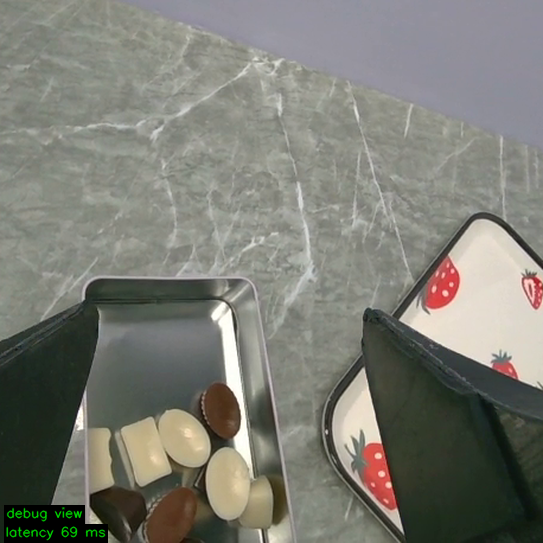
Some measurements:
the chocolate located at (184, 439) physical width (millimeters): 28
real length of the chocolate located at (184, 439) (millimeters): 40
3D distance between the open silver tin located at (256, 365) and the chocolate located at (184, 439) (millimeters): 68
